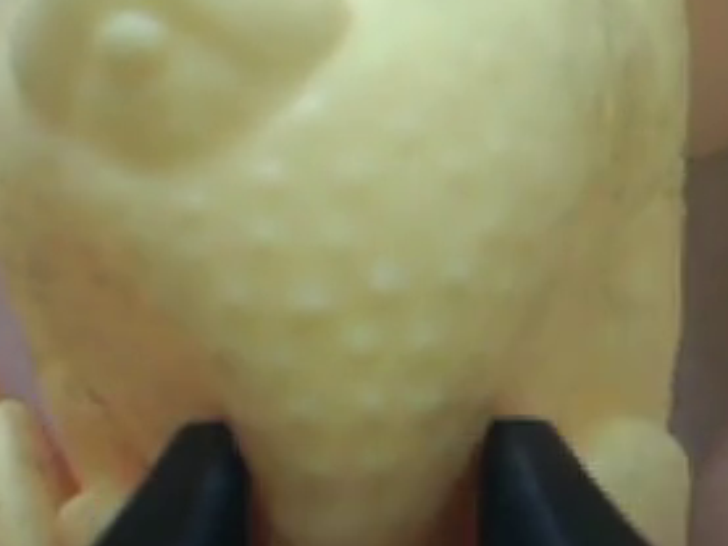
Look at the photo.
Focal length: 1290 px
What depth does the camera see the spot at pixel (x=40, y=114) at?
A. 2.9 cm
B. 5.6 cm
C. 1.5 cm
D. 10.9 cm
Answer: D. 10.9 cm
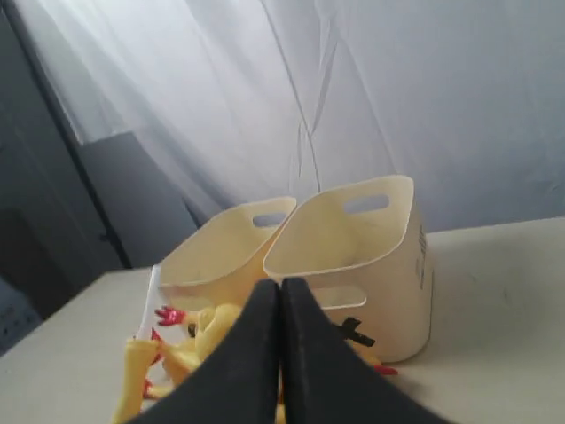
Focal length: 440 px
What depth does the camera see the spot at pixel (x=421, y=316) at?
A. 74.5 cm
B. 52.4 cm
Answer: B. 52.4 cm
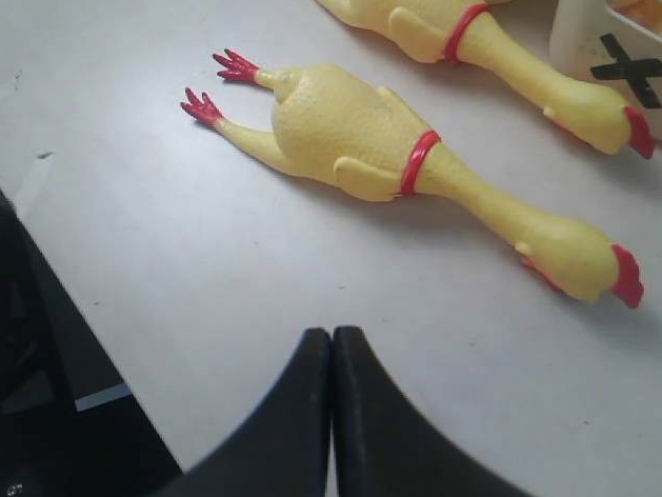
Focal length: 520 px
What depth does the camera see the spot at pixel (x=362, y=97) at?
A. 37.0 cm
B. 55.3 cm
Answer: A. 37.0 cm
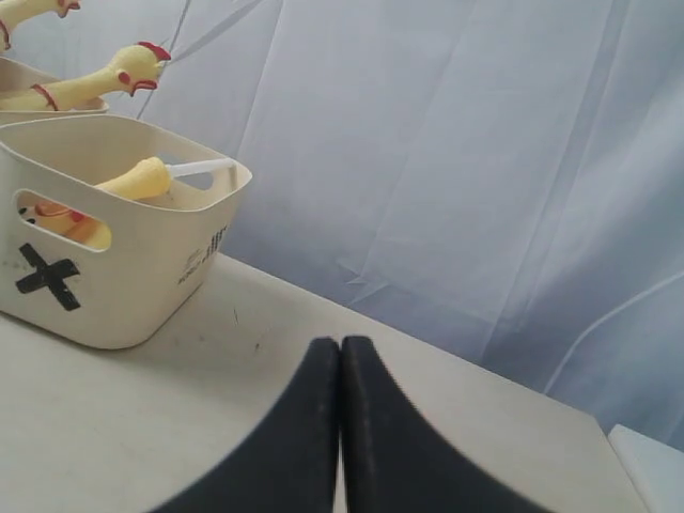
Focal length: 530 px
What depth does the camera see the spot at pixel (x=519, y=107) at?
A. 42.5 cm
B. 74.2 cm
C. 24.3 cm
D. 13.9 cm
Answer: B. 74.2 cm
